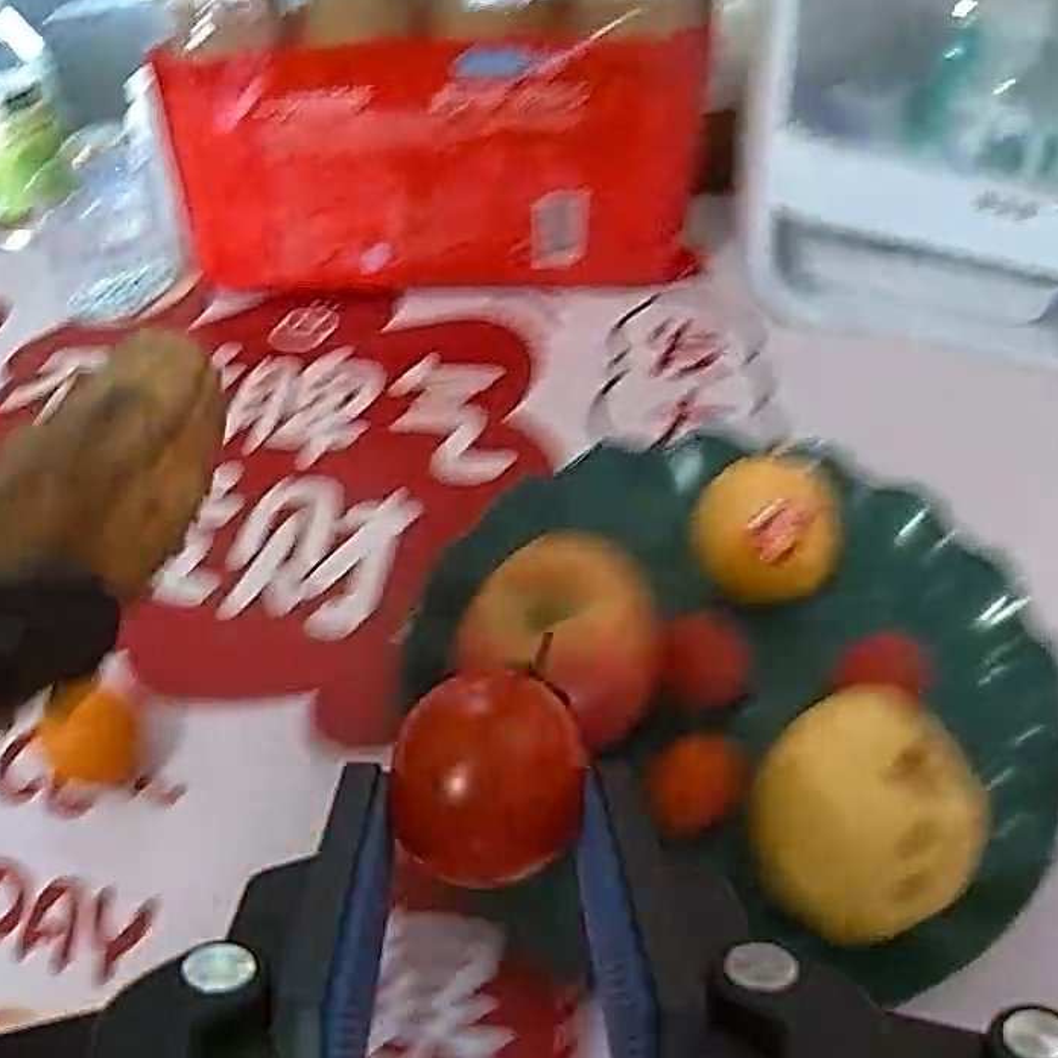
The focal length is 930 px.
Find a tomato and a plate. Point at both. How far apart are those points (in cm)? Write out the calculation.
Tomato: pixel (493, 760), depth ≈ 11.2 cm
Plate: pixel (906, 575), depth ≈ 33.8 cm
Gap across the image ≈ 16.5 cm
Depth gap = 33.8 - 11.2 = 22.6 cm
Straight-line distance = √(gap across the image² + depth gap²) = √(16.5² + 22.6²) = 28.0 cm
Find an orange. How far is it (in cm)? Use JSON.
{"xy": [87, 733], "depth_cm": 28.9}
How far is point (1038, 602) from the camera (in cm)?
34.6
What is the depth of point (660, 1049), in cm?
7.3
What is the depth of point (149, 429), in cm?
14.0
